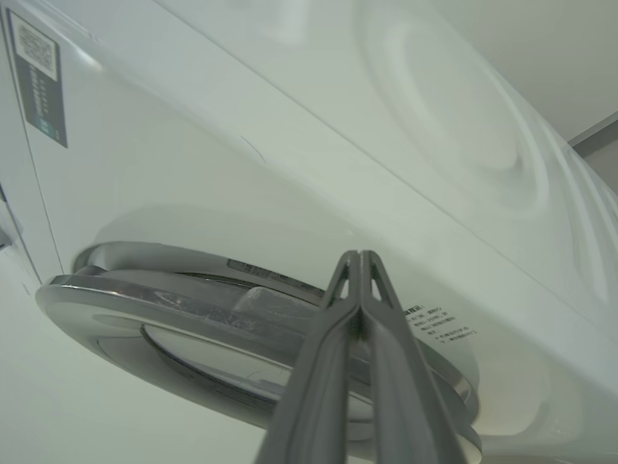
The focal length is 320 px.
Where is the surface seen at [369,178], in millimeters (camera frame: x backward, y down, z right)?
(-145, -25, 28)

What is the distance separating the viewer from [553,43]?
1.689ft

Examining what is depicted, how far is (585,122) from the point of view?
57.4 cm

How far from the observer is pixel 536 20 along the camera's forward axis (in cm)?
50.5

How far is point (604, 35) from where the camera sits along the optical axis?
0.476 meters

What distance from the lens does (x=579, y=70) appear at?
1.717 ft

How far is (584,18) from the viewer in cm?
47.2

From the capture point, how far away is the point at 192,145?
13.1 cm

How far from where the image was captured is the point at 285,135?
134 millimetres

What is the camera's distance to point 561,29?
1.630 ft
